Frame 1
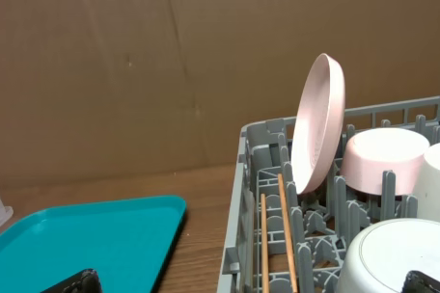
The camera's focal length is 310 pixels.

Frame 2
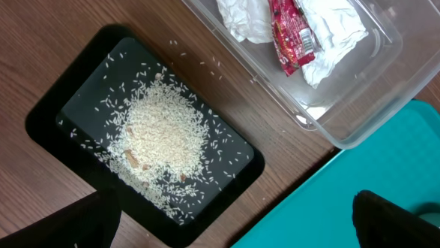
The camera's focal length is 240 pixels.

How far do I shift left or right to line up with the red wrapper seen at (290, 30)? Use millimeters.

right: 67 mm

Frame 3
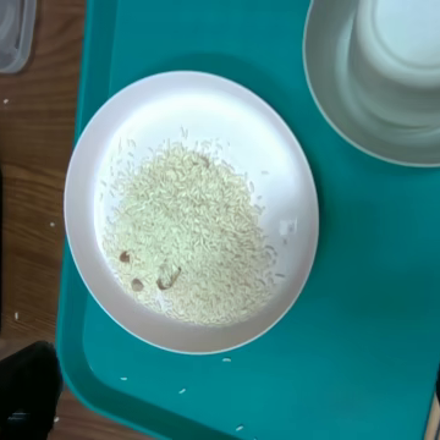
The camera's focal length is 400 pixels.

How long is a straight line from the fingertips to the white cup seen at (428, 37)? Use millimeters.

~136 mm

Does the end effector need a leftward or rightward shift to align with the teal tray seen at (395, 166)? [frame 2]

right

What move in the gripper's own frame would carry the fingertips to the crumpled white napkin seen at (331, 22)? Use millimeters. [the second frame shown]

right: 121 mm, up: 39 mm, forward: 266 mm

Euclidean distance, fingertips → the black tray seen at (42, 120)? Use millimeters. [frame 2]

~348 mm

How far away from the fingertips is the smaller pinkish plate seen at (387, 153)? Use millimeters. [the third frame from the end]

~321 mm

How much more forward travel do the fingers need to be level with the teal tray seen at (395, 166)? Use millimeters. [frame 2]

~237 mm

